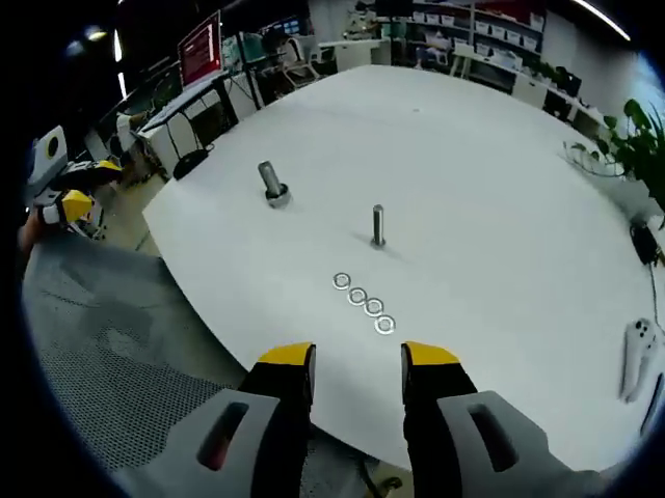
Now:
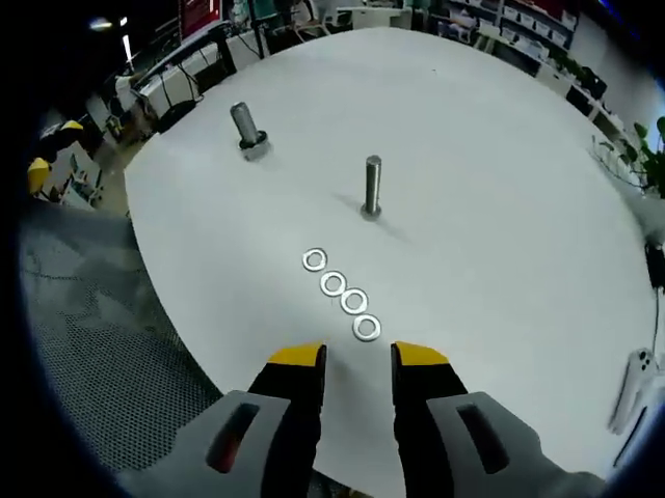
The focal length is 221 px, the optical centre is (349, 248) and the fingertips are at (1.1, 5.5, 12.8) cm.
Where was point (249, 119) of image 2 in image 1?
[274, 175]
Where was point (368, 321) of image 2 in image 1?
[385, 320]
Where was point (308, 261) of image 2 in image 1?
[336, 283]
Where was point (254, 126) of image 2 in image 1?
[277, 180]
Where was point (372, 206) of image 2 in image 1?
[379, 240]
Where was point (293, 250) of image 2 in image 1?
[323, 279]
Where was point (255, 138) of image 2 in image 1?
[278, 190]
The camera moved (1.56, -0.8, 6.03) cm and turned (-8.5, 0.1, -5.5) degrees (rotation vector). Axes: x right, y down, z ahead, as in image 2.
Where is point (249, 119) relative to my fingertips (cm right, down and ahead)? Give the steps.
Match in image 1: (274, 175)
Lens distortion: too large to triangulate
Estimated depth ≈ 18.5 cm
Right of the camera ≈ -10.4 cm
Down from the camera ≈ -13.4 cm
From the fingertips = (right, down, depth) − fingertips = (-10.4, -13.4, 18.5) − (1.1, 5.5, 12.8) = (-11.5, -18.9, 5.7) cm
Between the fingers? no
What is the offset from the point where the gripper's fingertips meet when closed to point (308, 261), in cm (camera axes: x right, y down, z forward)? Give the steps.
Match in image 1: (336, 283)
Lens distortion: small
Corrected for the turn = (336, 283) rotated by (8.5, -0.1, 5.5) degrees = (334, 249)
Disparity in x = 334 − 308 = 26 px
Pixels from centre = 334 − 349 = -15 px
Depth = (focal length × move right − pixels from centre × move ahead) / disparity = (221 × 1.56 − (-15) × 6.03) / 26 = (344.76 − (-90.45)) / 26 = 435.21 / 26 = 16.7 cm
Right of the camera = (x − centre x) × depth / focal length = (308 − 349) × 16.7 / 221 = -3.1 cm
Down from the camera = (y − centre y) × depth / focal length = (261 − 248) × 16.7 / 221 = 1.0 cm
From the fingertips = (right, down, depth) − fingertips = (-3.1, 1.0, 16.7) − (1.1, 5.5, 12.8) = (-4.2, -4.5, 3.9) cm
Between the fingers? no
